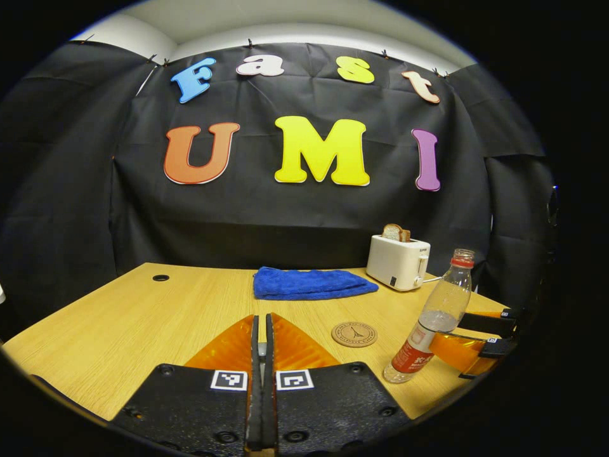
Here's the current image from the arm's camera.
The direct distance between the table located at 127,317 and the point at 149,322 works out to 5.6 cm.
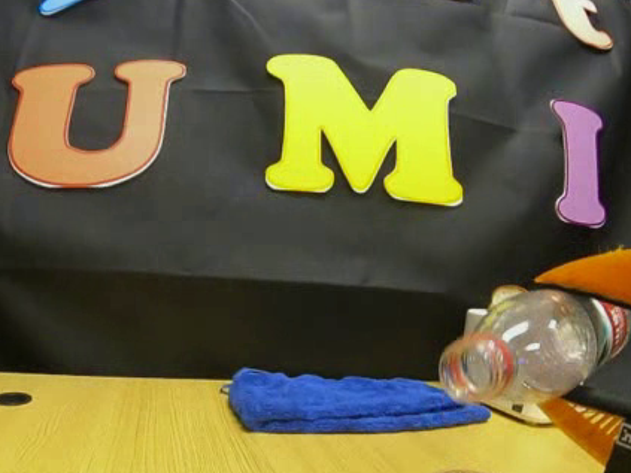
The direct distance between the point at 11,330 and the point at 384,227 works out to 63.5 cm.
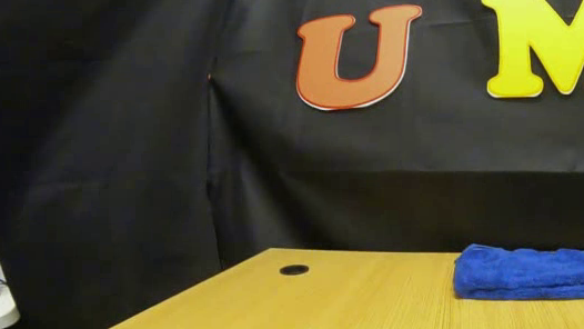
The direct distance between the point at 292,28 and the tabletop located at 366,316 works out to 78.4 cm.
